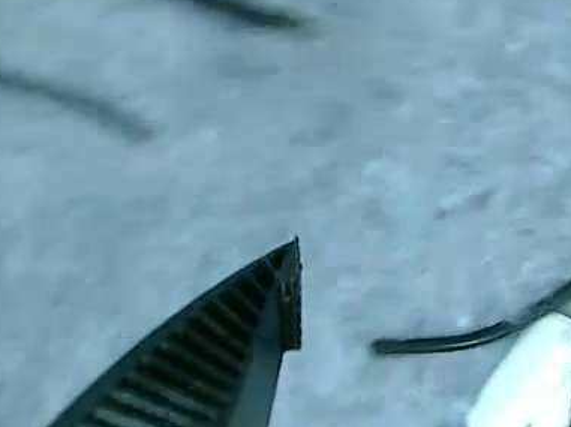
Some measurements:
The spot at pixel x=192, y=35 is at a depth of 18 centimetres.
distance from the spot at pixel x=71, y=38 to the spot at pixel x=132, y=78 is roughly 2 centimetres
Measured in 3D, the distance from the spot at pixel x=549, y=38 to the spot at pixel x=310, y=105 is 6 centimetres.
